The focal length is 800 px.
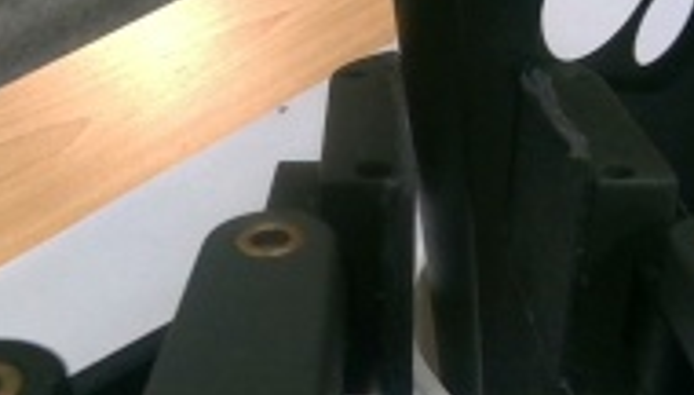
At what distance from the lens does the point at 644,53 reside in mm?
286

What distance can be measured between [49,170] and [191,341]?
0.843 ft

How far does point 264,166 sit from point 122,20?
116.2 centimetres

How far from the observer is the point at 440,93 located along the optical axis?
0.319 ft

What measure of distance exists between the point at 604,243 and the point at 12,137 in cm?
28.1

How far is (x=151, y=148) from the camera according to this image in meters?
0.306

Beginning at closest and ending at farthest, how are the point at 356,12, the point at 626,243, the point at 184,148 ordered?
the point at 626,243
the point at 184,148
the point at 356,12

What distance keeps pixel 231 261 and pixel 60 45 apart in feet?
4.412

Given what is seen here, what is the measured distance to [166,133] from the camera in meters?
0.310

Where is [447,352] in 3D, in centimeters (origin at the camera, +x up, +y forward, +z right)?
(-2.5, 12.7, 1.6)

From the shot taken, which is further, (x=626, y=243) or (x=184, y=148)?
(x=184, y=148)

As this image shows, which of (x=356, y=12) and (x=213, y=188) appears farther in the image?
(x=356, y=12)

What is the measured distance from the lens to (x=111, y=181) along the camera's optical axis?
298 millimetres

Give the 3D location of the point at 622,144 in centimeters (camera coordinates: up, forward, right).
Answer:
(0.6, 8.6, 3.1)

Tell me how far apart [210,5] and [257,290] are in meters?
0.299

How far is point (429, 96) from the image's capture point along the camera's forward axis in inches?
3.86

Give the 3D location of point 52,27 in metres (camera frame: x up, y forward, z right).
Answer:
(0.282, 1.350, -0.485)

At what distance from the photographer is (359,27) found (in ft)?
1.108

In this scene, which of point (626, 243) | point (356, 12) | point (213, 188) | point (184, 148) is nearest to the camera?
point (626, 243)

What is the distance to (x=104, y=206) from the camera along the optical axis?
0.265 metres

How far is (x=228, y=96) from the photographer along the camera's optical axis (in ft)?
1.047

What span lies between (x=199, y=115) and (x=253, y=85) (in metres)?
0.025
